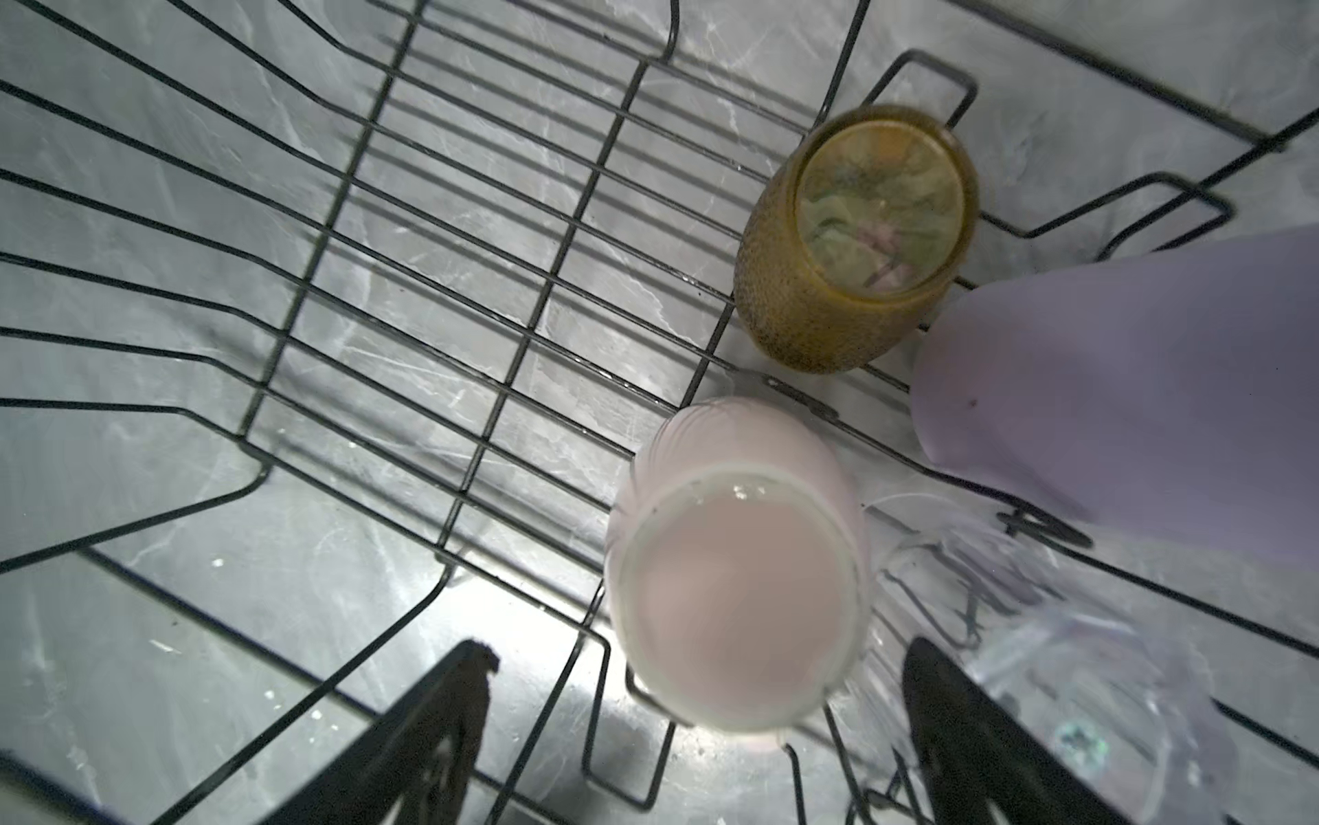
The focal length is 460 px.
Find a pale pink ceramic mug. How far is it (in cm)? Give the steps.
Location: (735, 540)
Endpoints: (606, 576), (867, 553)
Apparent span = √((867 - 606)² + (576 - 553)²) = 262 px
Actual span ≈ 5.5 cm
Depth = focal length × actual span / apparent span = 460 × 5.5 / 262 = 9.7 cm
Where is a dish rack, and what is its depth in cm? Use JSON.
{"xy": [872, 797], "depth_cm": 22.1}
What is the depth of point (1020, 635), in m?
0.109
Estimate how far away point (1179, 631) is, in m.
0.214
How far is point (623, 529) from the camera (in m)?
0.102
